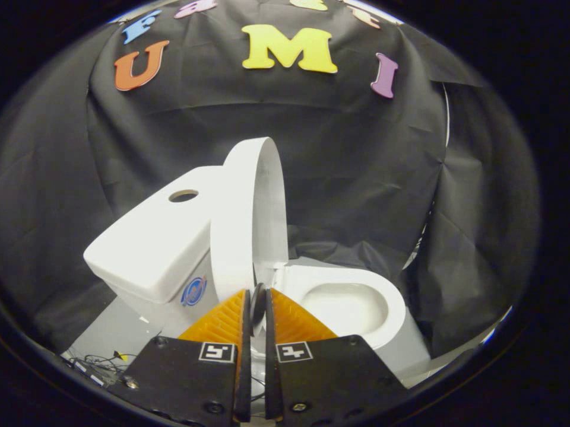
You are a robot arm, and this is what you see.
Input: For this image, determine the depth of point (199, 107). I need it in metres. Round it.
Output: approximately 0.63 metres
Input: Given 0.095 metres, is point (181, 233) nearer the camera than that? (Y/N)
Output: N
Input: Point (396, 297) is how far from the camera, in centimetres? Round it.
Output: approximately 47 centimetres
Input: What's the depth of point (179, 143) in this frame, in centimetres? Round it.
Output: approximately 72 centimetres
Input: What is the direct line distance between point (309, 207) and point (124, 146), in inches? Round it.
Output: approximately 42 inches
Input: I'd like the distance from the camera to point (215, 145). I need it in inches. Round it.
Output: approximately 30 inches
